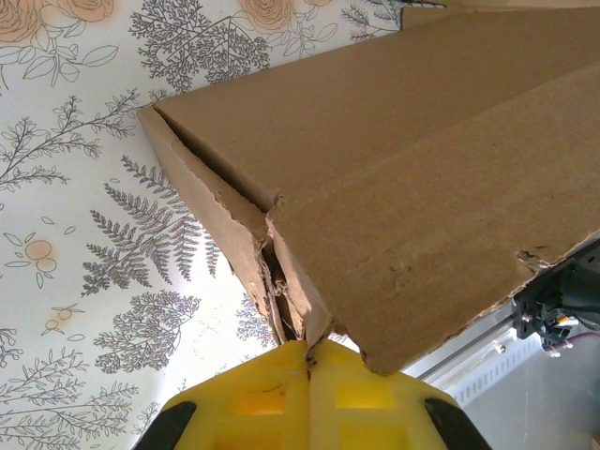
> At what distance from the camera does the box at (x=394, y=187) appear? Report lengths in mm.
97 mm.
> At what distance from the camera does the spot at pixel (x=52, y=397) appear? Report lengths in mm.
231 mm.
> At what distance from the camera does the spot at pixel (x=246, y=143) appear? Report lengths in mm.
130 mm.
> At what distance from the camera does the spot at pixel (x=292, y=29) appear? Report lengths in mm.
251 mm.
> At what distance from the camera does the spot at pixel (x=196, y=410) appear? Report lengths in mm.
61 mm.
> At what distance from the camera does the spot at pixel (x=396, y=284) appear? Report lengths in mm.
80 mm.
